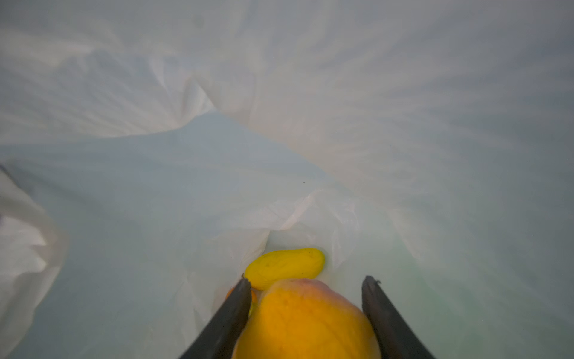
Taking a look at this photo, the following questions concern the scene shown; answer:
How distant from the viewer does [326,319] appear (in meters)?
0.070

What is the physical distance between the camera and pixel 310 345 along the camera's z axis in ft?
0.215

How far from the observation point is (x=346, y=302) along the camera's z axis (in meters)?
0.080

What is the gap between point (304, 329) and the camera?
68 mm

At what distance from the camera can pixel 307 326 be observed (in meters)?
0.069

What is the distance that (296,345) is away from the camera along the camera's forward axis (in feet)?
0.215

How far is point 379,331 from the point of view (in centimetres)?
7.1
